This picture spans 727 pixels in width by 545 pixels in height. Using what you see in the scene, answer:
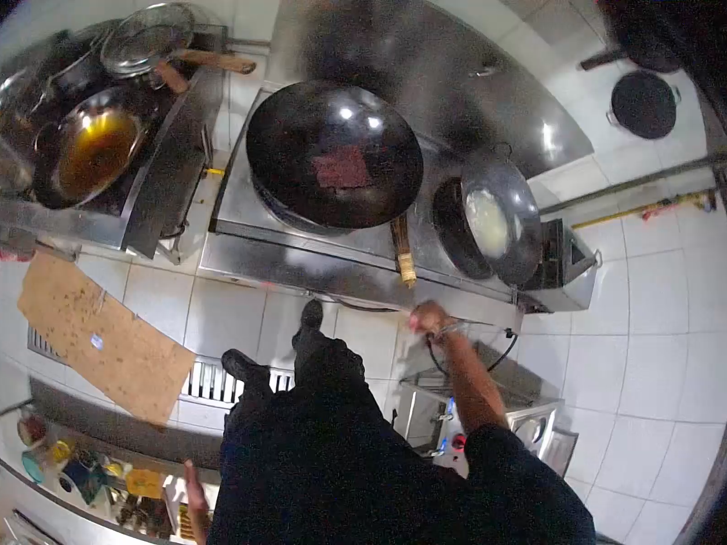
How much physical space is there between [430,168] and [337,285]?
572 mm

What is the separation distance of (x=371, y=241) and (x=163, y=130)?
0.71 metres

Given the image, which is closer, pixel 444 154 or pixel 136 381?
pixel 444 154

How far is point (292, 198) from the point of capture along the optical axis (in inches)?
28.66

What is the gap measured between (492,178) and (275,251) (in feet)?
2.97

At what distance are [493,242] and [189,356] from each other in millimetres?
1616

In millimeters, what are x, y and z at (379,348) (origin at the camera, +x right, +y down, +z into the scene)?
(107, 469, 1692)

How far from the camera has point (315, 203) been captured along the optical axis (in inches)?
28.80

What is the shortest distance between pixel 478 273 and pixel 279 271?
73.6 cm

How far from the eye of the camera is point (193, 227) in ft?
4.48

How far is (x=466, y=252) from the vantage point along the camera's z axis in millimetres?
1009

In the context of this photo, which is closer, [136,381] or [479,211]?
[479,211]

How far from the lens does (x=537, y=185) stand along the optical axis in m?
1.19

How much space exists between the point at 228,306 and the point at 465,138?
4.641 ft

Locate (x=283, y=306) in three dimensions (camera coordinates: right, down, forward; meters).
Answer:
(-0.427, 0.180, 1.436)

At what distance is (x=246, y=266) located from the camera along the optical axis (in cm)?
69.9

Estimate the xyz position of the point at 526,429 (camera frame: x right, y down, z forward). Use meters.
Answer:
(0.739, 0.652, 0.920)

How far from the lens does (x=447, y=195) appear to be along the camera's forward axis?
98.8cm

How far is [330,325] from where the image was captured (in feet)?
5.06

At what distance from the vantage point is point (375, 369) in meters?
1.68
